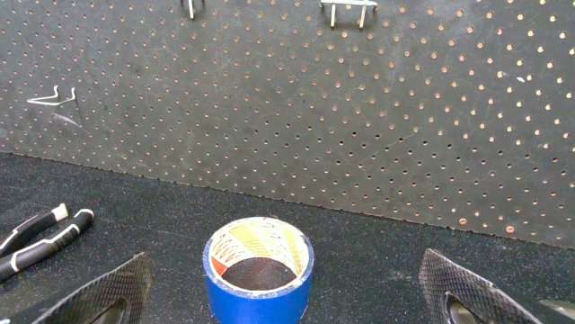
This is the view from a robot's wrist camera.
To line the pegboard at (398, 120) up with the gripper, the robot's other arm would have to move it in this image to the left.
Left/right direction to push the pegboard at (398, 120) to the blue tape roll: left.
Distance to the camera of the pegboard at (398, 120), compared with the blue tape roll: farther.
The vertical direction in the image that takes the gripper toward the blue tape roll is down.
